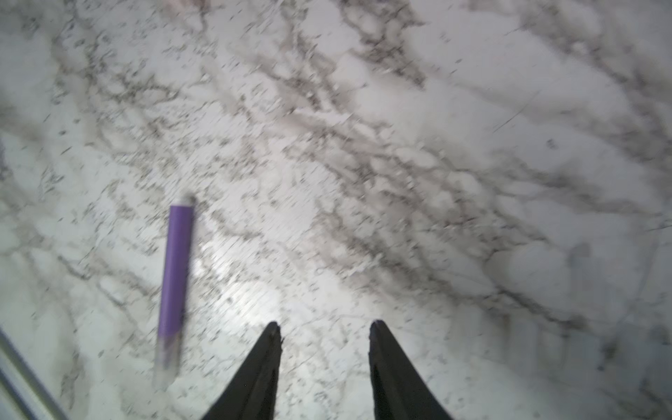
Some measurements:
* **end effector lateral offset to the purple pen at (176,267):** 119 mm to the left.
* **the purple pen depth value:** 183 mm.
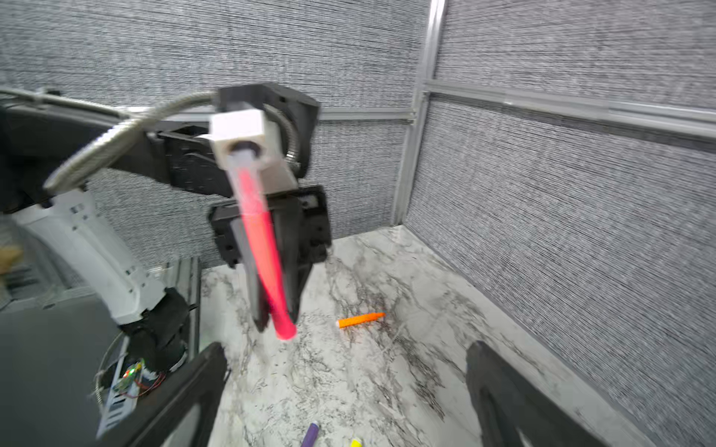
* **end effector lateral offset to the purple pen:** 60 mm to the left.
* **the purple pen depth value:** 397 mm.
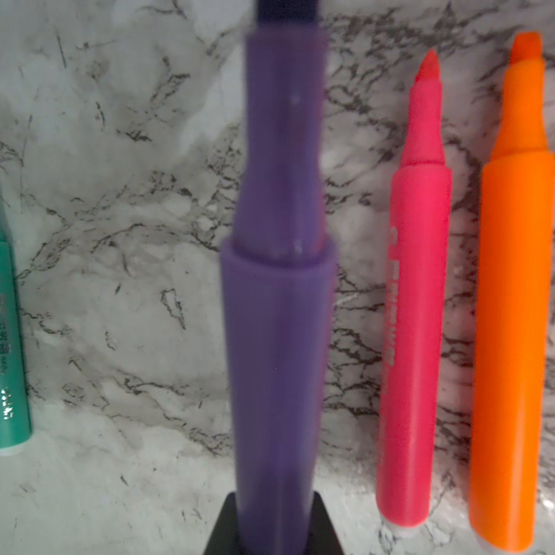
* **end effector lateral offset to the pink pen at (422,180):** 39 mm to the right.
* **the pink pen at (422,180) depth value:** 86 mm.
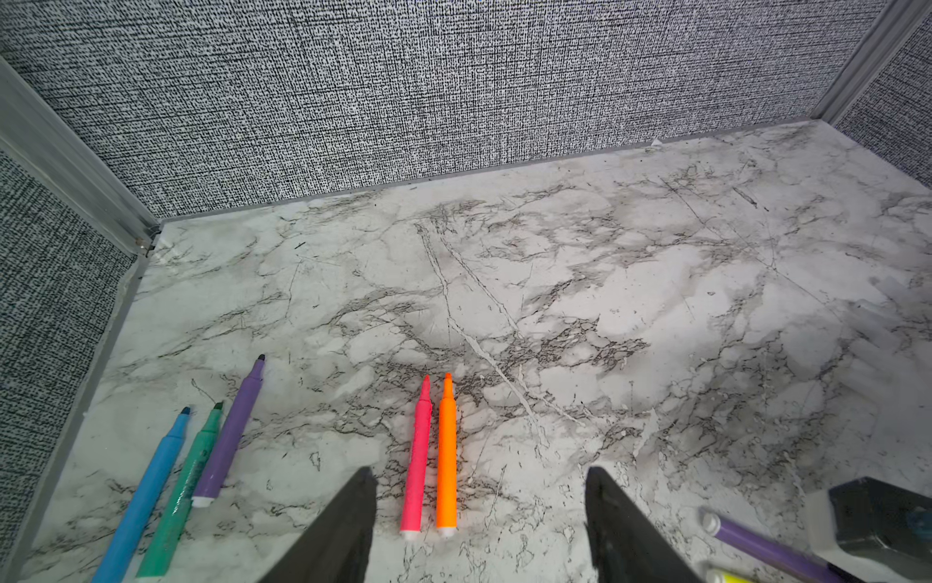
* **end effector lateral offset to the pink pen at (422,411):** 48 mm to the left.
* **the blue pen at (127,535) depth value:** 241 mm.
